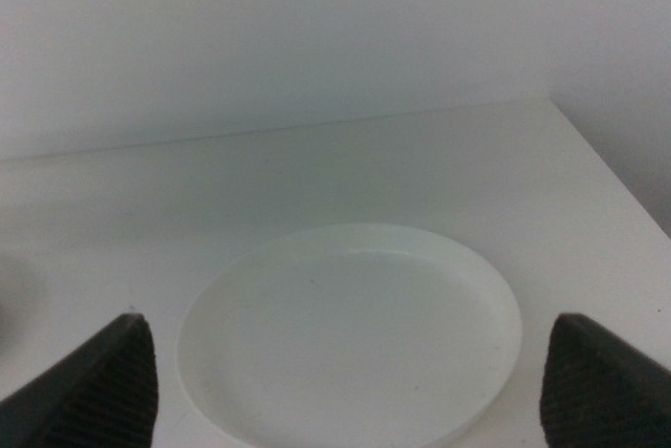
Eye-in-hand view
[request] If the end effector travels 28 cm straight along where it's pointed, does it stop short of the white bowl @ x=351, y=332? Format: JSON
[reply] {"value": false}
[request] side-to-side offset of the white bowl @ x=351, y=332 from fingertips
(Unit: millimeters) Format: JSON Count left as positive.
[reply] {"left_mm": -13}
